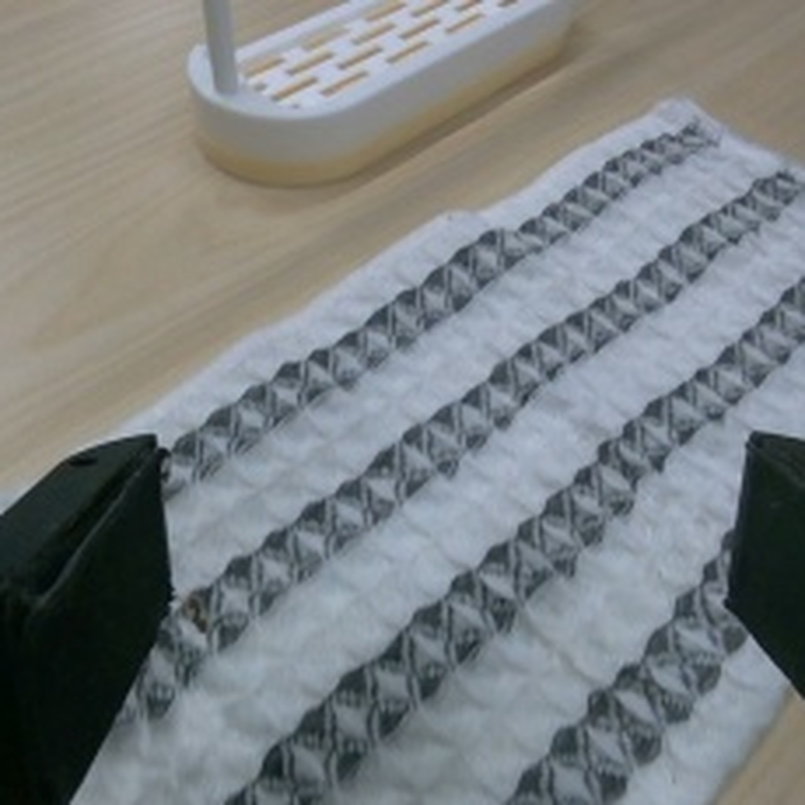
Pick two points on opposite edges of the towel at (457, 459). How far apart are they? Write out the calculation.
True span ≈ 14.3 cm
Edge pixels: (283, 323), (776, 710)
Span in the image = sqrt((776 - 283)^2 + (710 - 323)^2) = 627 px
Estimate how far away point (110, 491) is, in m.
0.084
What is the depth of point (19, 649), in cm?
6.4
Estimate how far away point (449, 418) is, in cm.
18.6
